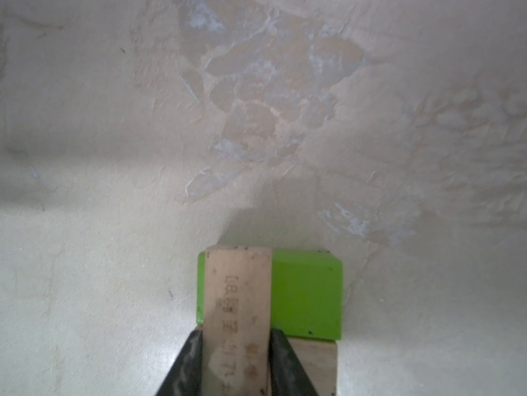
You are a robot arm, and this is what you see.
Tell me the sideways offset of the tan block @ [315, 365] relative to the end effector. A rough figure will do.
0.03 meters to the right
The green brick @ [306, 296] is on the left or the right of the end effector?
right
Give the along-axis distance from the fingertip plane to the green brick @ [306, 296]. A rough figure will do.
0.01 meters
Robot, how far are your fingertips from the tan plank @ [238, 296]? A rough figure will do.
0.02 meters
